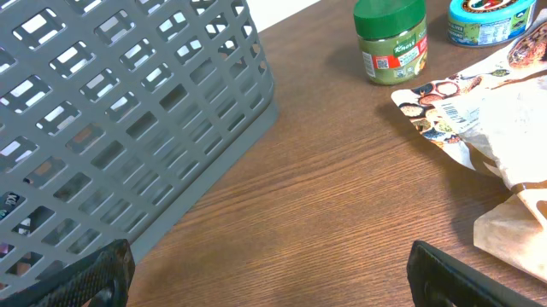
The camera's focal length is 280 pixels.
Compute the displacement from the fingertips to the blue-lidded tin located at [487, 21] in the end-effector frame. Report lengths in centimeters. right 21.4, up 7.7, forward 23.3
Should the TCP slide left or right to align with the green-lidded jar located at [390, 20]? right
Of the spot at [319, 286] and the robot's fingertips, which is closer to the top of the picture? the robot's fingertips
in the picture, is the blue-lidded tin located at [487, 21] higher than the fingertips yes
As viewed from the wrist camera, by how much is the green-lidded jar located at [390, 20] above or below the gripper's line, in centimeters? up 7.7
